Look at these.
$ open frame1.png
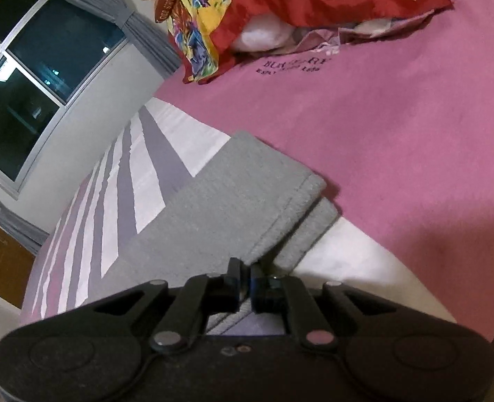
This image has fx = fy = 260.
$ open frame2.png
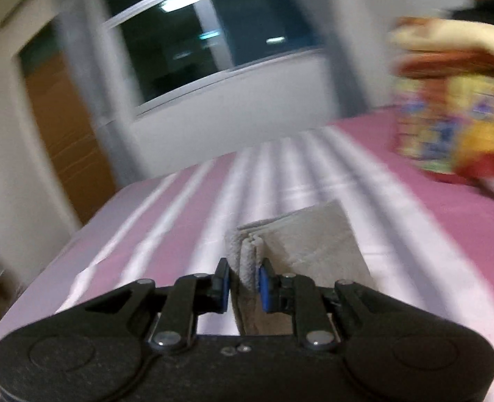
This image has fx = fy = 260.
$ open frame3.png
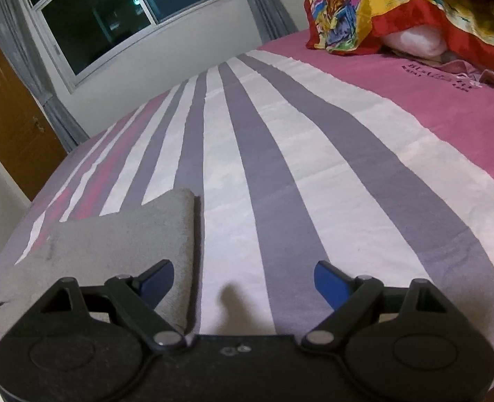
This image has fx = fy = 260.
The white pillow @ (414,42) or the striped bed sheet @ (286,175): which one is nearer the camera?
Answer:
the striped bed sheet
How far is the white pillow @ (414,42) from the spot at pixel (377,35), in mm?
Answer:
86 mm
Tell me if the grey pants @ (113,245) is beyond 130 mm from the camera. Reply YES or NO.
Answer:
YES
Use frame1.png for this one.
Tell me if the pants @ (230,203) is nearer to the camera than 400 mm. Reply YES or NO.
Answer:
YES
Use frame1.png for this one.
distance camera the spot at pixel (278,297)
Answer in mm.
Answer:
92 mm
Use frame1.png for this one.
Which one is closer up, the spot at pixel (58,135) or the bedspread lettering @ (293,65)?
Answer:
the bedspread lettering @ (293,65)
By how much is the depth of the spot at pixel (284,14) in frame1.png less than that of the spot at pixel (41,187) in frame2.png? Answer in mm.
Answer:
1548 mm
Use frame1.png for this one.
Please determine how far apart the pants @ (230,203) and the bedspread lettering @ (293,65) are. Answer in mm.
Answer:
274 mm
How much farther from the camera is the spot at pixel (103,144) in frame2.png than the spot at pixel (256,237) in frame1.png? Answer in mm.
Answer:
1773 mm
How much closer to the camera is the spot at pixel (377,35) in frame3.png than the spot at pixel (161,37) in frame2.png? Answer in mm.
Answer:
1305 mm
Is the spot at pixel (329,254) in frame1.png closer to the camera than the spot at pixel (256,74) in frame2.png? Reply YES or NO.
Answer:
YES
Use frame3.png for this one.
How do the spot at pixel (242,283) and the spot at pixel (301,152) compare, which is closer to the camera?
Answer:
the spot at pixel (242,283)
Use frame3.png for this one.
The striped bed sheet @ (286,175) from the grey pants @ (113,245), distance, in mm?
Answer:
232 mm
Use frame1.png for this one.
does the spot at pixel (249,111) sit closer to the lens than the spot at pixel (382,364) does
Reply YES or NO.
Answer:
NO
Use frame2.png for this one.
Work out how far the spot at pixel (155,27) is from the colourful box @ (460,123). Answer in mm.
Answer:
2172 mm
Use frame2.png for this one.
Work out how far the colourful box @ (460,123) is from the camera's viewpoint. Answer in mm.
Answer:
396 mm
